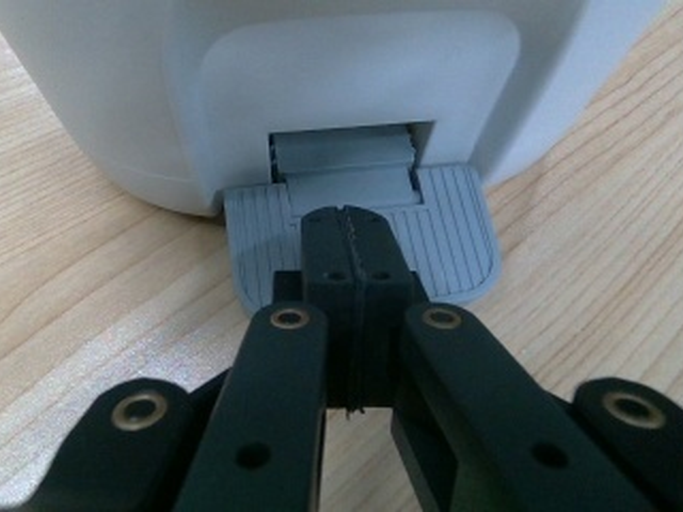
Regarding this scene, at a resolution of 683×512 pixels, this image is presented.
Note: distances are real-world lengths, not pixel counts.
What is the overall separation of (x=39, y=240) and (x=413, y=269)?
10.5cm

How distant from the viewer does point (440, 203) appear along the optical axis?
12.1 cm

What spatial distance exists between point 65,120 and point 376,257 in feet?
0.27

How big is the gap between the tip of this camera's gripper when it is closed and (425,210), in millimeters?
27

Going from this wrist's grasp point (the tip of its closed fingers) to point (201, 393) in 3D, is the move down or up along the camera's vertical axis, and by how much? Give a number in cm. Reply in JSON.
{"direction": "down", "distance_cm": 2.5}

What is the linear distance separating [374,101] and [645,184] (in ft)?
0.33

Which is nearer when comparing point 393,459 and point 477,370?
point 477,370

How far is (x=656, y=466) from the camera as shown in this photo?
5.4 cm

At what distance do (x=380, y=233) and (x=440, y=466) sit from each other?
1.76 inches

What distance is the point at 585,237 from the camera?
138 millimetres

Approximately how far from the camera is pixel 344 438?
106 mm

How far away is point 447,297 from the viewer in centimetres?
9.7

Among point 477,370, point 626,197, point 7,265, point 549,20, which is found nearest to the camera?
point 477,370

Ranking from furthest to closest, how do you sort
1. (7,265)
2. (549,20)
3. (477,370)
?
1. (7,265)
2. (549,20)
3. (477,370)

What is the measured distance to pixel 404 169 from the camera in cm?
12.6

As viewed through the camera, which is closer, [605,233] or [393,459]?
[393,459]

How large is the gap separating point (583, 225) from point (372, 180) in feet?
0.21

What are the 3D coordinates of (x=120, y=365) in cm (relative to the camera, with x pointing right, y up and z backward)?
(-5.4, -2.7, -11.0)

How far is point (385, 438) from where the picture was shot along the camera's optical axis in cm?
10.6

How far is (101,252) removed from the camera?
12.5 cm

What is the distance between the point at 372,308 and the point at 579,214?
0.09 m

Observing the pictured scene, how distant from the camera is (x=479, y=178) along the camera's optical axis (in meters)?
0.13

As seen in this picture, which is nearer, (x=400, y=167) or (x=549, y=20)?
(x=549, y=20)

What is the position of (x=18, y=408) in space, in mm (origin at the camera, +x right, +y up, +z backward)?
(-76, -36, -103)

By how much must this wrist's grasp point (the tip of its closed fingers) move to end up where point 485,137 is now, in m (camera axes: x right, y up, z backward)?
(0.039, 0.025, -0.010)

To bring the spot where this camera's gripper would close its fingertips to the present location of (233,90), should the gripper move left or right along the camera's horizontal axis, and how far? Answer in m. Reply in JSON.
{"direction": "left", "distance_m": 0.019}

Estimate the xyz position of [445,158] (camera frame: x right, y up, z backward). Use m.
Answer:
(0.027, 0.026, -0.125)
